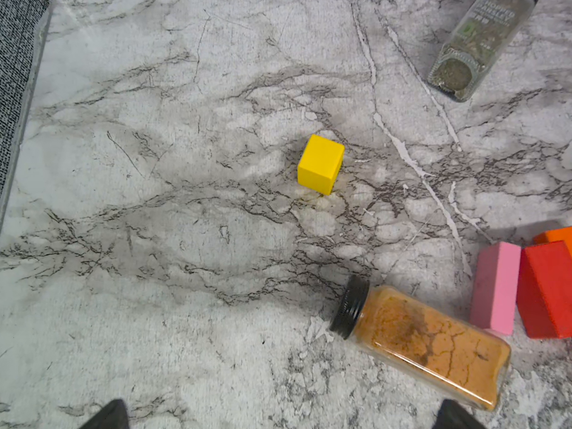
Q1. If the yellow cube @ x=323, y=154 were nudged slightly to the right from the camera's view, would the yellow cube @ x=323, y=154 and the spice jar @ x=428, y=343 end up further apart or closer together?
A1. closer together

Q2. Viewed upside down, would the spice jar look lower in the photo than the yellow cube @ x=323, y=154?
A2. no

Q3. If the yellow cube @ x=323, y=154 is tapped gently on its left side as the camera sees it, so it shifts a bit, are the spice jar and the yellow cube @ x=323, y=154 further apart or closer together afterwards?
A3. closer together

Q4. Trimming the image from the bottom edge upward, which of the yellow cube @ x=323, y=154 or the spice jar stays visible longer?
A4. the yellow cube

